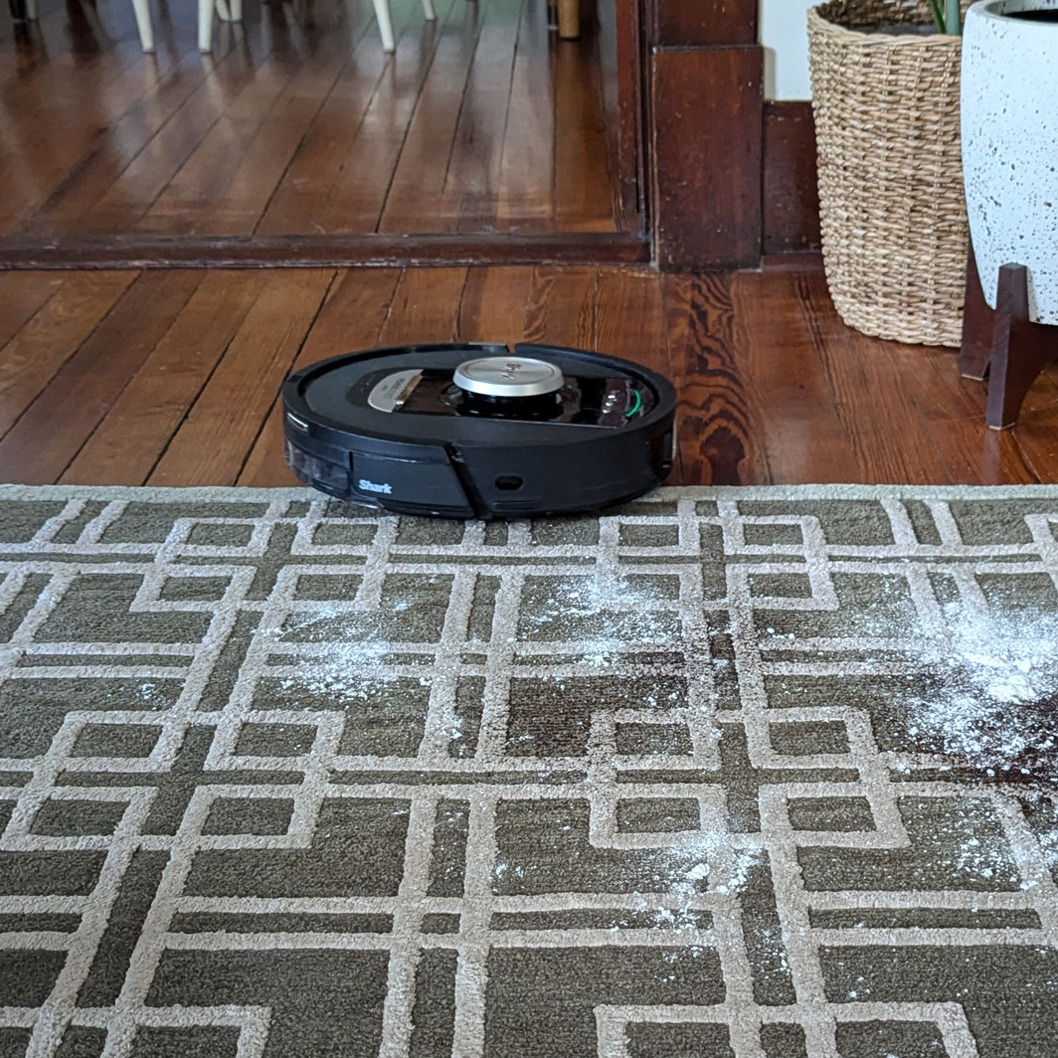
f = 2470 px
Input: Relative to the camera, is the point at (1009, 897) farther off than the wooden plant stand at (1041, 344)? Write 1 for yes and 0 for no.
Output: 0
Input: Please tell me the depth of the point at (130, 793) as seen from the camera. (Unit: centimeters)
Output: Roughly 187.5 cm from the viewpoint.
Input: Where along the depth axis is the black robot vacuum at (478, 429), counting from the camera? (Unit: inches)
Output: Roughly 87.9 in.
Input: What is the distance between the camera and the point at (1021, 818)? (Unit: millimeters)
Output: 1871 mm from the camera.
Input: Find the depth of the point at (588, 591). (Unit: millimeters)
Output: Somewhere near 2142 mm.
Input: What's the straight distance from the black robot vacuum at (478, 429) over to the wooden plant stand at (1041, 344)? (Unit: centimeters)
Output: About 62.1 cm apart.
